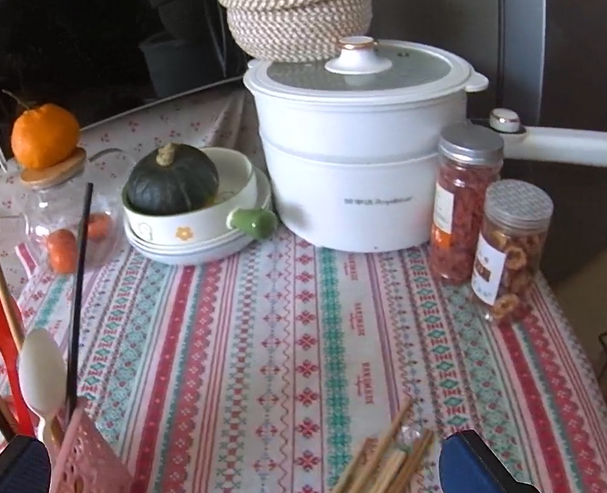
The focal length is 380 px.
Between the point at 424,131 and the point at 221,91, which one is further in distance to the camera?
the point at 221,91

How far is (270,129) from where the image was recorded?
1.474 feet

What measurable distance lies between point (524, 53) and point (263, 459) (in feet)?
1.88

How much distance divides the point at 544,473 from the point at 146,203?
450mm

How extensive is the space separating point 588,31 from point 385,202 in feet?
1.56

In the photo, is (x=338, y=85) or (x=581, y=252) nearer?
(x=338, y=85)

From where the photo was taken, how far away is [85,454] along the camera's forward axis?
9.15 inches

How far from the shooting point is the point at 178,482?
294 millimetres

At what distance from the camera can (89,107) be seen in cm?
56.4

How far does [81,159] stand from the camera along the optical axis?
47.5 cm

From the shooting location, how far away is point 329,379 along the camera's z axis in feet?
1.20

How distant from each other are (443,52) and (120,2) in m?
0.42

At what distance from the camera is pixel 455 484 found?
0.10 m

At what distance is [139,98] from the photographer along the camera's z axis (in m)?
0.60

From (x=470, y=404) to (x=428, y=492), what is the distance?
0.281 feet

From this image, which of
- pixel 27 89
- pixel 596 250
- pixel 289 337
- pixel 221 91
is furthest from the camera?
pixel 596 250

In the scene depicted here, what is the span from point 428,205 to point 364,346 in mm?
158

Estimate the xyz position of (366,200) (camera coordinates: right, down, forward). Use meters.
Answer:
(0.061, -0.044, 0.435)

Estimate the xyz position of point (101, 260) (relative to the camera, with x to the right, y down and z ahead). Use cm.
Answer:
(-24.7, 1.4, 51.9)

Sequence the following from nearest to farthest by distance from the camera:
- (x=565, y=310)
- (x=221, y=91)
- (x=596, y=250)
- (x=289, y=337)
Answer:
(x=289, y=337), (x=221, y=91), (x=565, y=310), (x=596, y=250)

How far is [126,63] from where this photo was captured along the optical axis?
56.8 centimetres

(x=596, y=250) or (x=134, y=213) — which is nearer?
(x=134, y=213)

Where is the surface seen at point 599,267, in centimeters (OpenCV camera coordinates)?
(67.5, 2.7, 87.4)
